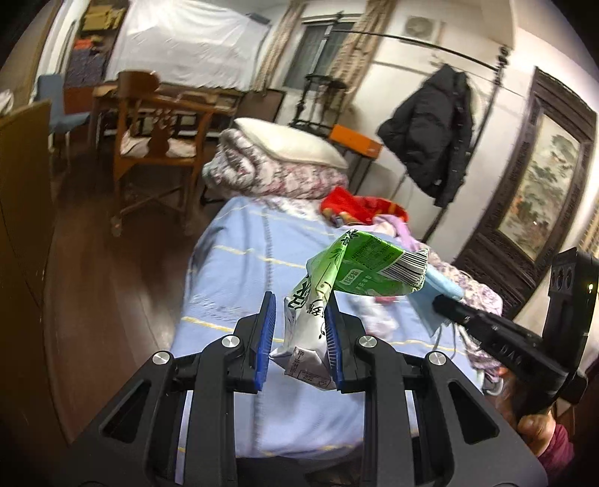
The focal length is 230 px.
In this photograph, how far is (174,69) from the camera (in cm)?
191.6

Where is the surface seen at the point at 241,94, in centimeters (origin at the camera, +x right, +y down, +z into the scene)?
(-83.5, -203.7, 272.1)

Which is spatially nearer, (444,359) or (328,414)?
(444,359)

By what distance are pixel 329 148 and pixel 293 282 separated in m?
1.221

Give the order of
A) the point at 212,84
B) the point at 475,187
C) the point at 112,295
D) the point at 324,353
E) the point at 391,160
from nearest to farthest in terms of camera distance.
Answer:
the point at 324,353 < the point at 112,295 < the point at 475,187 < the point at 391,160 < the point at 212,84

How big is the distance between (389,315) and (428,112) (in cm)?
86.4

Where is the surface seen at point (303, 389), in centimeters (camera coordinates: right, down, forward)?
(0.2, 16.6, 21.6)

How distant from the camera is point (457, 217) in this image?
1359mm

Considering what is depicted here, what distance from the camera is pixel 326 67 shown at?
1966 millimetres

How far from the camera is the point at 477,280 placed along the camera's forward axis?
1.097 metres

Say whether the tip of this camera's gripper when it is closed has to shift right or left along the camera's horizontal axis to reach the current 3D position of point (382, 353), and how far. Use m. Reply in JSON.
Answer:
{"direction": "right", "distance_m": 0.028}

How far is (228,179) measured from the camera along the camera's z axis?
1.057 metres

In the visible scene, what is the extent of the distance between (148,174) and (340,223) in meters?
1.606

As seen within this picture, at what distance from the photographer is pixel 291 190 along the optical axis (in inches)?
44.91

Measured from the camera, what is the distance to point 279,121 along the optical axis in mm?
2433

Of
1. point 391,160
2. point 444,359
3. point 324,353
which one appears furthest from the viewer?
point 391,160

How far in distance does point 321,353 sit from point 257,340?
2.6 cm

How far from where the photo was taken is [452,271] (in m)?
1.012

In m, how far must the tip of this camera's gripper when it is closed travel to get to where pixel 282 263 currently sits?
0.271

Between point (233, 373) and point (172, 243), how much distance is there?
1171 millimetres

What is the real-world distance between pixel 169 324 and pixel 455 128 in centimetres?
156.5

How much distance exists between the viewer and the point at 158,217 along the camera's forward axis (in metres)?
1.168

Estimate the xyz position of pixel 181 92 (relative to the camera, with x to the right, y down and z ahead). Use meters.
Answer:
(-0.777, -0.957, 1.134)

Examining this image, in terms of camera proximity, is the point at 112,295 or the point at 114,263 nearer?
the point at 112,295

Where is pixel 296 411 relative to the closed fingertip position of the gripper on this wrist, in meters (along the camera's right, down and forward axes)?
(-0.004, 0.143, 0.060)

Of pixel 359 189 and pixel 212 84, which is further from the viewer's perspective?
pixel 212 84

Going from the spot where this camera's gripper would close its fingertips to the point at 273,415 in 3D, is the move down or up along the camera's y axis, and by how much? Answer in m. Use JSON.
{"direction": "down", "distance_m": 0.141}
